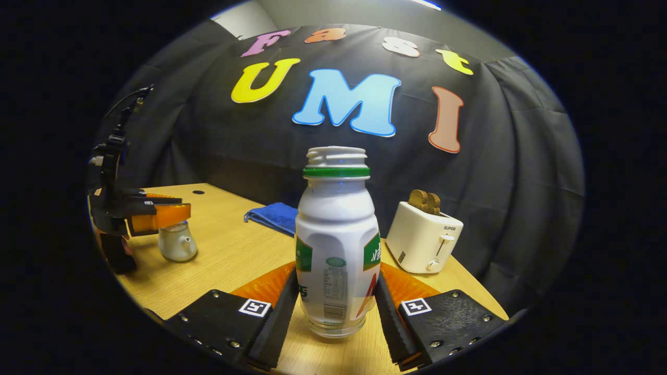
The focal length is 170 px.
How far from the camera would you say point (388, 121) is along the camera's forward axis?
46.9 centimetres

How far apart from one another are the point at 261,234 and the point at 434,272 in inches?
17.36

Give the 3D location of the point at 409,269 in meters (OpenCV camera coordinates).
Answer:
(0.170, 0.199, 0.310)

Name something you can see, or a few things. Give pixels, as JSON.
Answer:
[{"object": "teapot", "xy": [177, 245]}, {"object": "water bottle", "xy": [336, 239]}]

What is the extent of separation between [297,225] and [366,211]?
3.6 cm

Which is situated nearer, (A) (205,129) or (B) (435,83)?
(B) (435,83)

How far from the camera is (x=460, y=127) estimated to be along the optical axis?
421 mm

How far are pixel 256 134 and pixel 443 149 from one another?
685 mm

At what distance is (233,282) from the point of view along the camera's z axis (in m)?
0.186

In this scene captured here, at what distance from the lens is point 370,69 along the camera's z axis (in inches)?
17.36

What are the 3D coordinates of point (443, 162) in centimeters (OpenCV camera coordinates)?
(36.6, -11.0, 45.9)

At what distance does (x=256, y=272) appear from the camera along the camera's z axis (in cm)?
23.2

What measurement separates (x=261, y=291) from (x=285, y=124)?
0.589 meters

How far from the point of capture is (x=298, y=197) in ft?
1.908

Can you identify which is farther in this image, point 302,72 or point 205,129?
point 205,129

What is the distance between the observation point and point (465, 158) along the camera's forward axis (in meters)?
0.439

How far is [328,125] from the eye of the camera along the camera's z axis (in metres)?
0.509

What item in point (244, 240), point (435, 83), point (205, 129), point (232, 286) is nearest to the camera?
point (232, 286)
